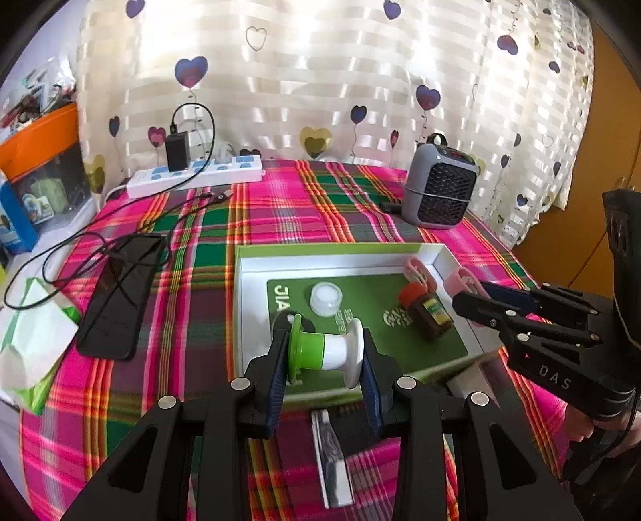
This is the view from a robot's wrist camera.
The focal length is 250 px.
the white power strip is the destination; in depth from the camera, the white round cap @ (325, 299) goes farther
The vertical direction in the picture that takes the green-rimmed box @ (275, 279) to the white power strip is up.
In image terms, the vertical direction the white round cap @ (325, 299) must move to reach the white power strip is up.
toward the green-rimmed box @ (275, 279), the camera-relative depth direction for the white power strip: closer
